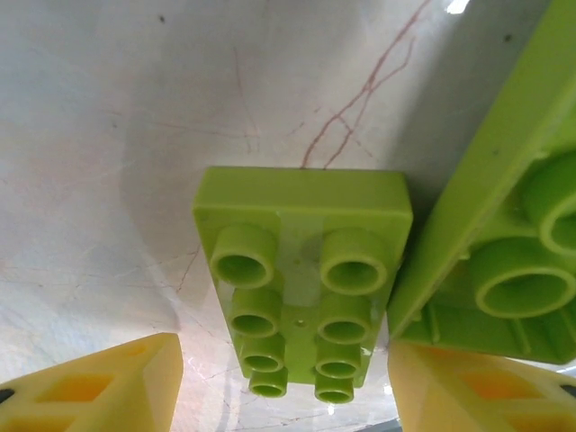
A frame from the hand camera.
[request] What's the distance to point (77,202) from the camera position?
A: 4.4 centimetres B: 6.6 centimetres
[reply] B
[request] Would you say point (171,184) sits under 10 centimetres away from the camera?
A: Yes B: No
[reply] A
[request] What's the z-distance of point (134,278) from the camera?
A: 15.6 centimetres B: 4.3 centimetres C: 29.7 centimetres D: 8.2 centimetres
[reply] D
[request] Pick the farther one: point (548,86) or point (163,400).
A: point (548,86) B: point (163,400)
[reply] B
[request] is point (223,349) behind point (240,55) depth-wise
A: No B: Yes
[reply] B
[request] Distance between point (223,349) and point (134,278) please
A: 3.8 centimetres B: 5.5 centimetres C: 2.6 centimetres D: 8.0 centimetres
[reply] A
